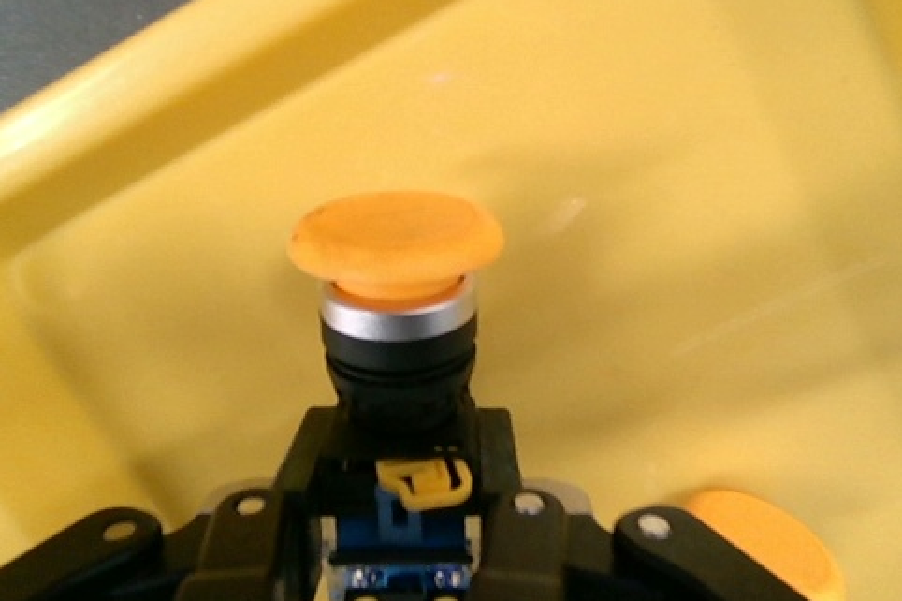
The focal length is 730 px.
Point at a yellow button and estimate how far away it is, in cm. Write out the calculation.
Position in the image: (386, 248)
Endpoints: (289, 247), (500, 247)
Size in pixels = 500 - 289 = 211 px
Physical size: about 3.8 cm
Depth = focal length * physical size / size in pixels = 730 * 3.8 / 211 = 13.1 cm
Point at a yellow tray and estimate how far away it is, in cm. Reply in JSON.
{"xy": [698, 19], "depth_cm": 16.8}
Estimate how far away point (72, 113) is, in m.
0.14
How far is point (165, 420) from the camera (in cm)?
18.9
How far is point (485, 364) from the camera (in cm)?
18.7
